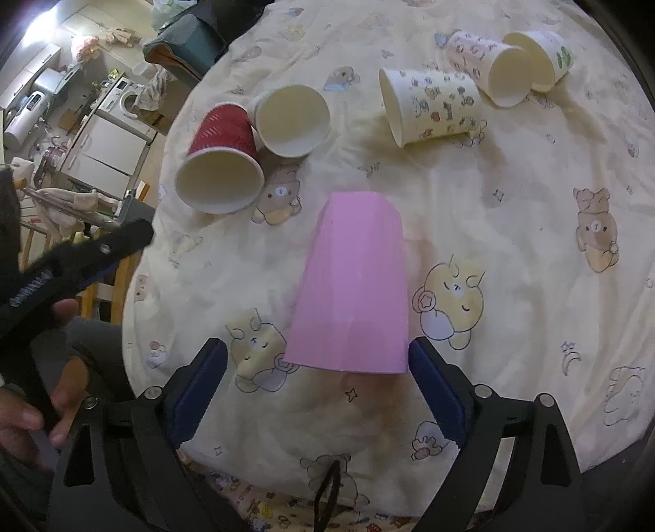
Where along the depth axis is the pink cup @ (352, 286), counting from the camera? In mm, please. 113
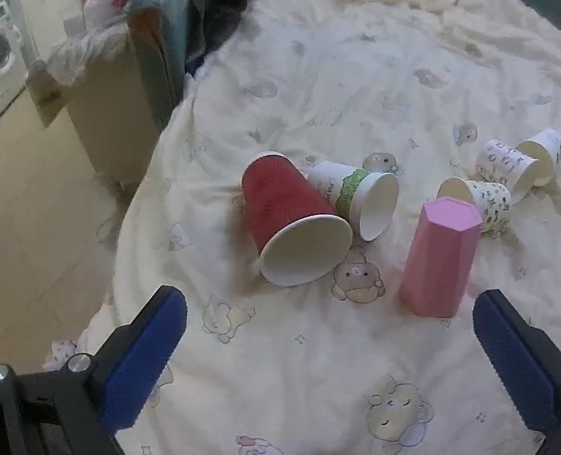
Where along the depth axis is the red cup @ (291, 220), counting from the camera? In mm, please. 268
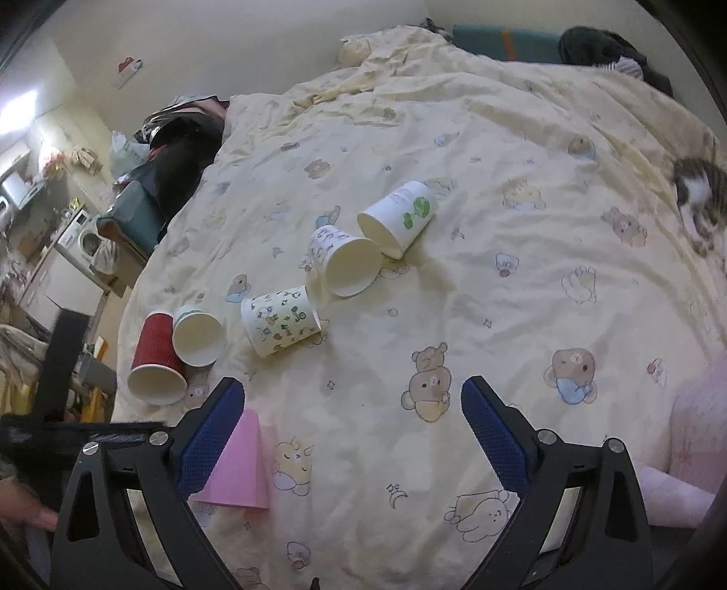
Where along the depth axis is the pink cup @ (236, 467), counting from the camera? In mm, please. 195
